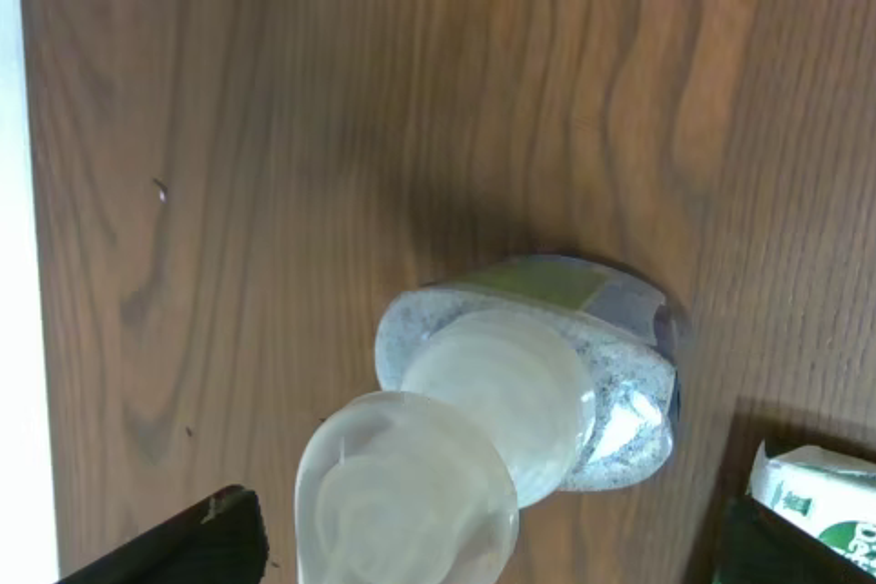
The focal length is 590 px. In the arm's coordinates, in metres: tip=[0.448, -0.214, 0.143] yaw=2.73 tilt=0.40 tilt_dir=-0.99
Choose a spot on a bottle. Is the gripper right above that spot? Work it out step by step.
Bottle: at (563, 412)
Going straight down, the gripper lands at: (481, 541)
Gap right in the picture ≈ 0.007 m
Gap up in the picture ≈ 0.013 m
Picture right, in the arm's axes = (cos(yaw), sin(yaw)) = (cos(2.73), sin(2.73)) = (-0.916, 0.400)
Picture up, in the arm's axes = (-sin(yaw), cos(yaw)) = (-0.400, -0.916)
Move = gap right × picture right + gap up × picture up = 0.007 × (-0.916, 0.400) + 0.013 × (-0.400, -0.916) = (-0.012, -0.009) m
Goal = tip + move = (0.448, -0.214) + (-0.012, -0.009) = (0.436, -0.223) m
Length of the move = √((-0.012)² + (-0.009)²) = 0.015 m
Lined up (within 0.02 m)? 0.015 < 0.02, so yes
